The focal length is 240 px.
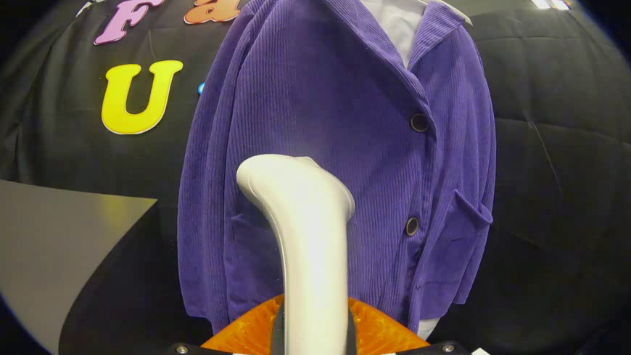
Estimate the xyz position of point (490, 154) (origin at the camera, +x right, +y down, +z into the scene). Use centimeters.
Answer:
(24.4, -4.3, 26.6)

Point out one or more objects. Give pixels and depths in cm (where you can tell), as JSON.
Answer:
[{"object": "hanging purple jacket", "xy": [336, 142], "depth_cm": 21.5}, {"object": "steamer handle", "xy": [307, 273]}]

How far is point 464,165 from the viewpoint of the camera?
24.6 cm

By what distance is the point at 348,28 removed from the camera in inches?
7.14

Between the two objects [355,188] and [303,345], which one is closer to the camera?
[303,345]

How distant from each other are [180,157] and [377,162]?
0.666m

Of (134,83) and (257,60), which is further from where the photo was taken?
(134,83)

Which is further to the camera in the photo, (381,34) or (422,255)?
(422,255)

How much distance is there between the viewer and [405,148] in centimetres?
22.5

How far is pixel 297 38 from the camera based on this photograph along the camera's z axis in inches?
7.59

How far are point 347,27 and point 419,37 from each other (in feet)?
0.334

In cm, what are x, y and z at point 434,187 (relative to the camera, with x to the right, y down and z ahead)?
(12.9, 1.1, 23.6)

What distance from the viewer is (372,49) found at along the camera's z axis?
18.6 centimetres

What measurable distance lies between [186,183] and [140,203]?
0.122m

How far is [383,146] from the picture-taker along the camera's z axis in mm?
223

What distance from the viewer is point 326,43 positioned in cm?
19.7

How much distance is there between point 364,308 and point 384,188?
0.142 metres

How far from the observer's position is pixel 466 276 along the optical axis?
287 mm
